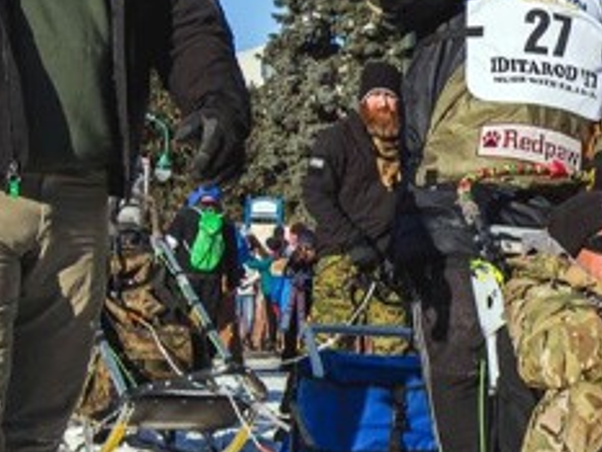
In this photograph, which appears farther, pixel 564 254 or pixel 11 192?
pixel 564 254

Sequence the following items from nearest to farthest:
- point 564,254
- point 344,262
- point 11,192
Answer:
point 11,192, point 564,254, point 344,262

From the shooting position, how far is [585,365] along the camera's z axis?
372cm

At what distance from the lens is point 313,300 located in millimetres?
8629

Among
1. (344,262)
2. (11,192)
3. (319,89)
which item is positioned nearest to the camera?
(11,192)

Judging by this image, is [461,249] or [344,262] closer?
[461,249]

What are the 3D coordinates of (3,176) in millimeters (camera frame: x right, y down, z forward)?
(-570, -95, 3398)

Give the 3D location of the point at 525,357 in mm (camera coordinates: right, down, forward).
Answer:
(506, 298, 3857)

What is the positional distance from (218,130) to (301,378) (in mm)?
1814

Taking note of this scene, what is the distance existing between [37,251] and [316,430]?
1905 mm

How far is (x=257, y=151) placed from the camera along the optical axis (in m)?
33.1

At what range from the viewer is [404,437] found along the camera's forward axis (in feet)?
17.7

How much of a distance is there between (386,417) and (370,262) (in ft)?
3.37

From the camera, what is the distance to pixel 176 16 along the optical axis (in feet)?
12.6

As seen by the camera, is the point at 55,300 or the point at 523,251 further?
the point at 523,251

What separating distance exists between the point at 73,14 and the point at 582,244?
144 cm

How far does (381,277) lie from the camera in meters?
6.82

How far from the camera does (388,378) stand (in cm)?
541

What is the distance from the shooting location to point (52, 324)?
142 inches

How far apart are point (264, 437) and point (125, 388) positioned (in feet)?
3.16

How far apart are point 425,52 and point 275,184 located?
28047mm

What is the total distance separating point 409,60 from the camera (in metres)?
4.85

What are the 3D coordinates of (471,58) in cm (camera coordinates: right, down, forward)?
(46, -45, 459)
